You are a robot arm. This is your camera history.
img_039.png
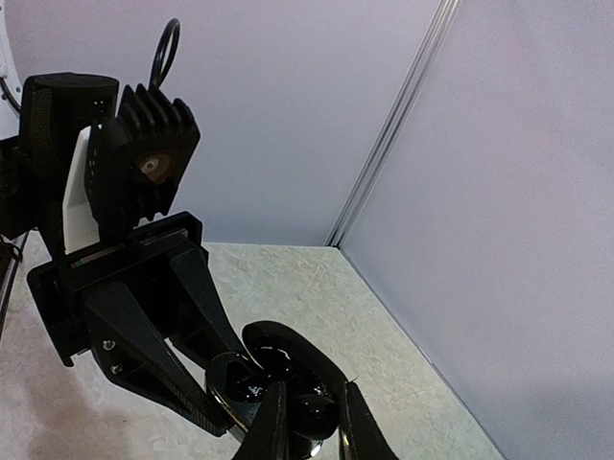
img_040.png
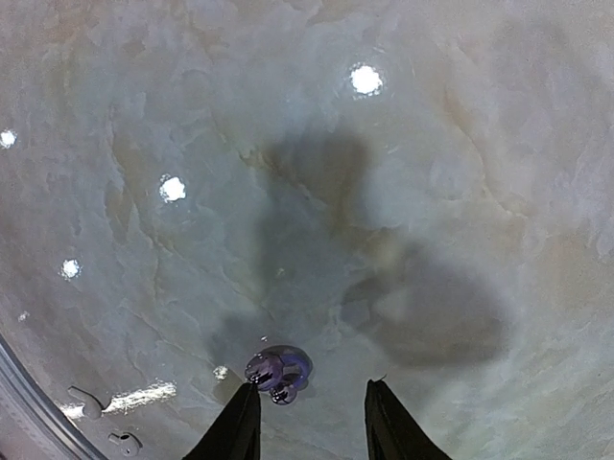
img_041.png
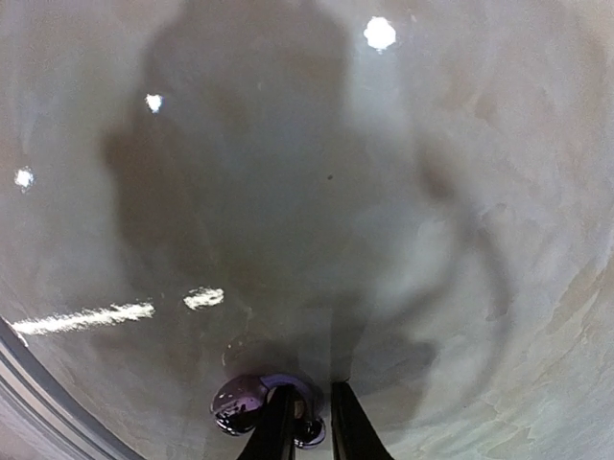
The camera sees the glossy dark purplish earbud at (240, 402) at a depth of eight centimetres.
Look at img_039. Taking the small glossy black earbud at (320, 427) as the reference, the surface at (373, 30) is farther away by fifty centimetres.
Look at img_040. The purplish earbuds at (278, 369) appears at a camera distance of fourteen centimetres.
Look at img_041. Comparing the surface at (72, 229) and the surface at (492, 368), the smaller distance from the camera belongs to the surface at (72, 229).
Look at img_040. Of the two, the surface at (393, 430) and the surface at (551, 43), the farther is the surface at (551, 43).
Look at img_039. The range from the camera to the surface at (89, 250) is thirteen centimetres.
